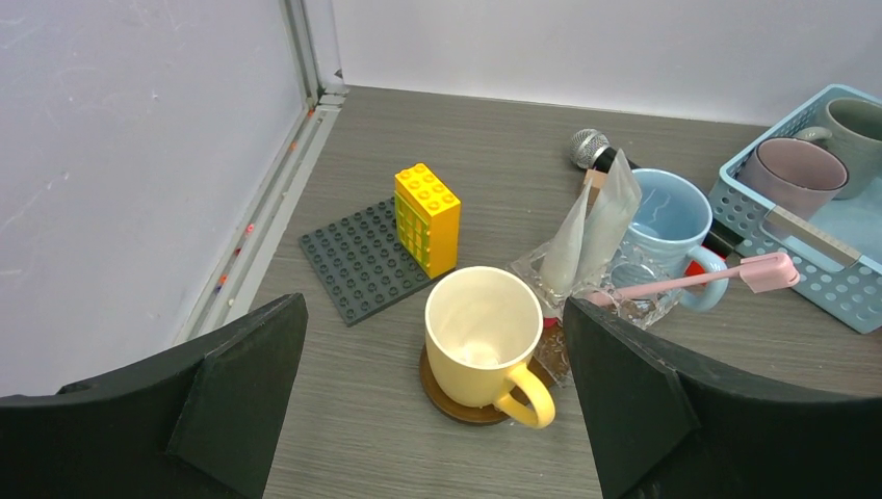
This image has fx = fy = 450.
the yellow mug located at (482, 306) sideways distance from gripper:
Right by 0.036 m.
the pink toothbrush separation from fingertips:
0.245 m.
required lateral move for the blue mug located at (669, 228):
Right.
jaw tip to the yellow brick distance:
0.259 m.
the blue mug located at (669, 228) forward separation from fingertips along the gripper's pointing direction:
0.224 m.
